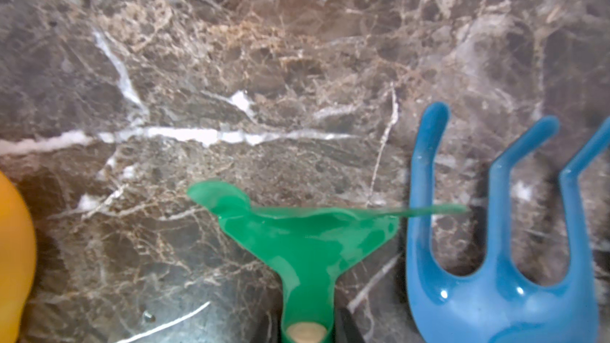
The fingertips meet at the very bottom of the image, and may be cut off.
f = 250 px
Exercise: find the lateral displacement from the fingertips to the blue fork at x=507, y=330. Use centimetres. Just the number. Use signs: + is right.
+7.4

